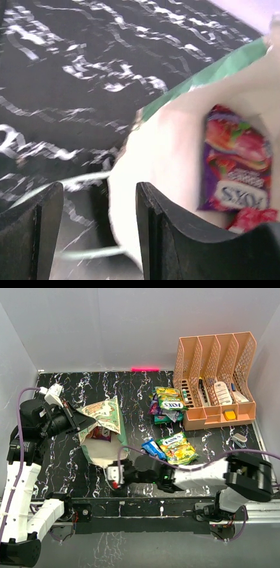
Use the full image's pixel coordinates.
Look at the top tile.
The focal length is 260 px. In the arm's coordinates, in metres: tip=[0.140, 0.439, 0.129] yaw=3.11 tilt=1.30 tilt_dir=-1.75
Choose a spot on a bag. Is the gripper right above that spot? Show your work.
Bag: pixel (174, 155)
Going straight down, the gripper lands at: (48, 213)
Gap right in the image ≈ 0.149 m
Gap up in the image ≈ 0.083 m
Image right, in the arm's axes = (cos(yaw), sin(yaw)) = (cos(3.11), sin(3.11)) = (-1.000, 0.032)
Image up, in the arm's axes = (-sin(yaw), cos(yaw)) = (-0.032, -1.000)
Move = gap right × image right + gap up × image up = 0.149 × (-1.000, 0.032) + 0.083 × (-0.032, -1.000) = (-0.152, -0.078) m
New position = tip + move = (0.140, 0.439) + (-0.152, -0.078) = (-0.012, 0.361) m
Length of the move = √((-0.152)² + (-0.078)²) = 0.171 m
Lined up (within 0.02 m)? 0.171 ≥ 0.02, so no
